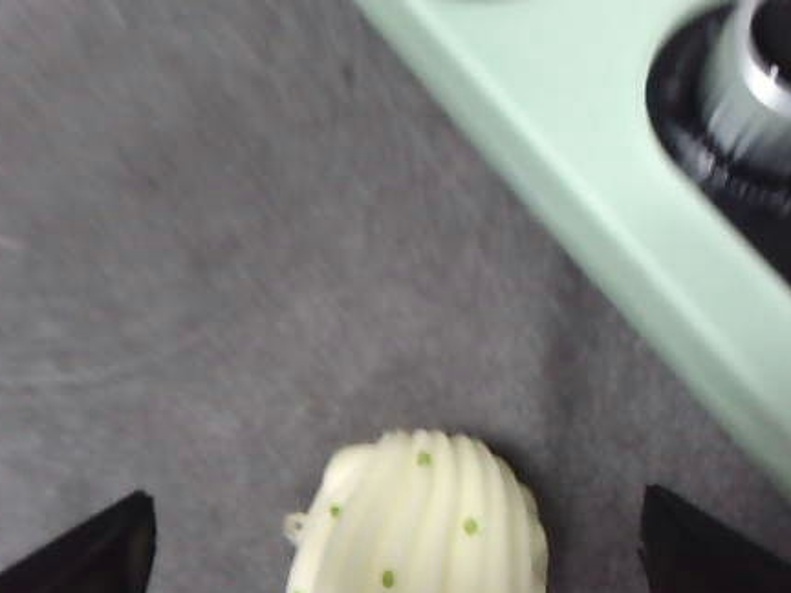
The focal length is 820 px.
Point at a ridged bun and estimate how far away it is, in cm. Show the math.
Pixel: (420, 571)
Opposite edges: (287, 579), (545, 573)
Span in the image = sqrt((545 - 287)^2 + (579 - 573)^2) = 258 px
True span: about 5.3 cm
Depth = focal length * true span / span in the image = 820 * 5.3 / 258 = 16.8 cm
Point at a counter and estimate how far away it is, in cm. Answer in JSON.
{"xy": [72, 211], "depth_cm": 22.1}
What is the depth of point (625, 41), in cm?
16.2
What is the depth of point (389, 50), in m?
0.23
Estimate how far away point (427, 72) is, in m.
0.18
